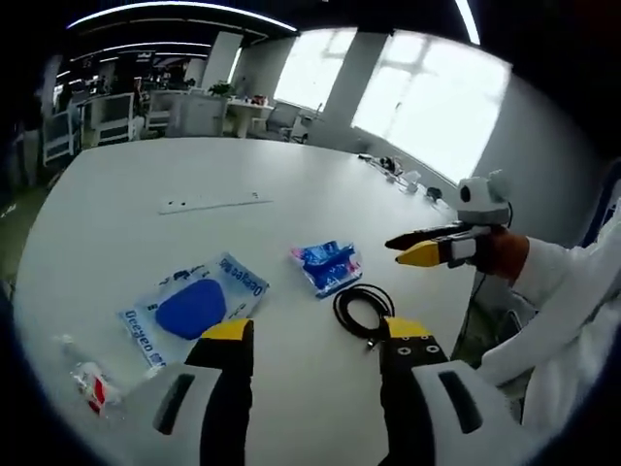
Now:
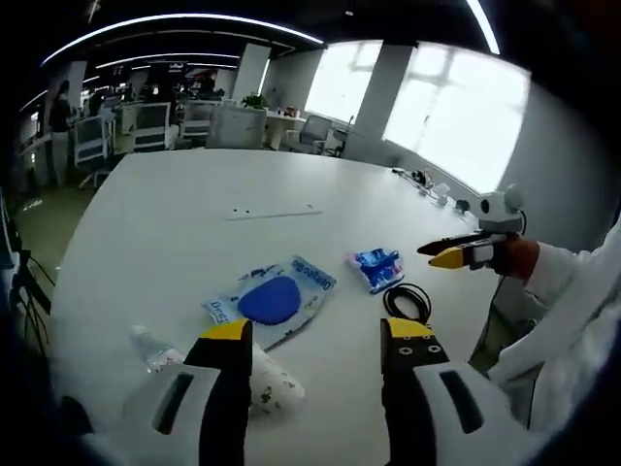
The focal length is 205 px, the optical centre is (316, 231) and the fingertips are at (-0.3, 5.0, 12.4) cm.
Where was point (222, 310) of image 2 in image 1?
[137, 321]
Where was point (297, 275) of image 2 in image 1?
[224, 277]
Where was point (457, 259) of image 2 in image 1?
[432, 255]
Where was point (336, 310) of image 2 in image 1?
[271, 318]
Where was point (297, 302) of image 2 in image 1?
[221, 311]
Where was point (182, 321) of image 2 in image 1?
[104, 331]
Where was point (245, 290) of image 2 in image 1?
[166, 297]
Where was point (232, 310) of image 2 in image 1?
[148, 320]
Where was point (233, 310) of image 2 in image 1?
[150, 320]
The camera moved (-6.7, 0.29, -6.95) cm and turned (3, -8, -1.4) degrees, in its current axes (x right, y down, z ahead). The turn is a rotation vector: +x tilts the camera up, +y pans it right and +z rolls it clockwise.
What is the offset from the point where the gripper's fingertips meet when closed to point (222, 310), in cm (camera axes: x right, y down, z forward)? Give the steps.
Same point in image 1: (137, 321)
Lens distortion: too large to triangulate
Depth: about 25.6 cm
Right of the camera: about -13.5 cm
Down from the camera: about 11.4 cm
Offset = (right, down, depth) - fingertips = (-13.5, 11.4, 25.6) - (-0.3, 5.0, 12.4) = (-13.2, 6.4, 13.2) cm
If I closed now, would that point be between the fingertips? no
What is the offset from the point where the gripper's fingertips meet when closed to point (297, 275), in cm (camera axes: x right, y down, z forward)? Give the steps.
Same point in image 1: (224, 277)
Lens distortion: too large to triangulate
Depth: about 37.4 cm
Right of the camera: about -3.6 cm
Down from the camera: about 8.1 cm
Offset = (right, down, depth) - fingertips = (-3.6, 8.1, 37.4) - (-0.3, 5.0, 12.4) = (-3.3, 3.1, 25.0) cm
If I closed now, would that point be between the fingertips? no
